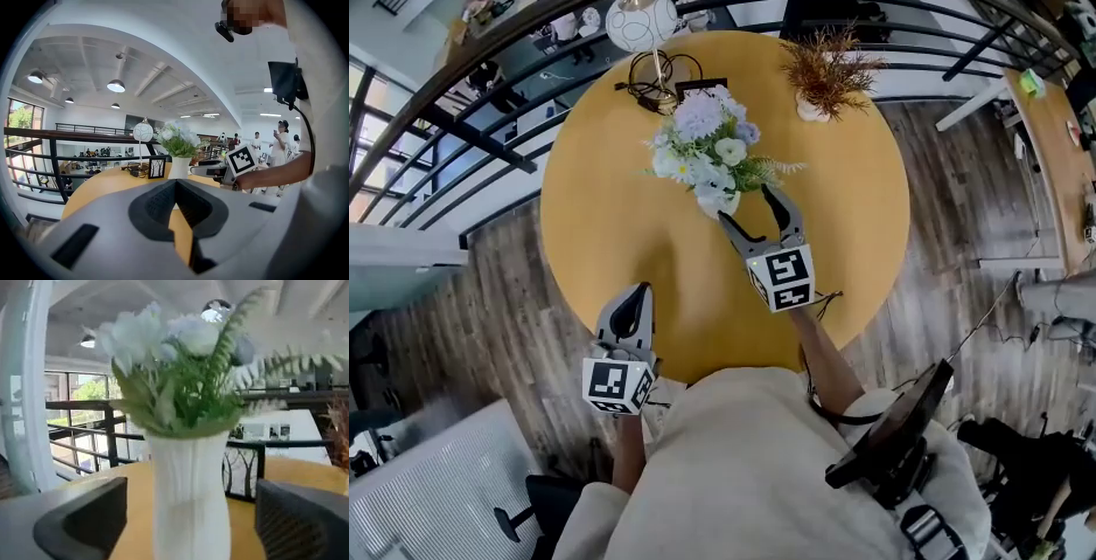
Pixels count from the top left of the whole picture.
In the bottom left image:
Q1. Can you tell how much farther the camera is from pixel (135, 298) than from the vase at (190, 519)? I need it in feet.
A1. 10.4ft.

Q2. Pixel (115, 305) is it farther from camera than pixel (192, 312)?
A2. No.

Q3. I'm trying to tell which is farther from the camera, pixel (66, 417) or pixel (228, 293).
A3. Pixel (66, 417).

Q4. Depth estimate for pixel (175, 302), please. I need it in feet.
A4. 11.8ft.

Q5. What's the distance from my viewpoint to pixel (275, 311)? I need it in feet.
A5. 13.4ft.

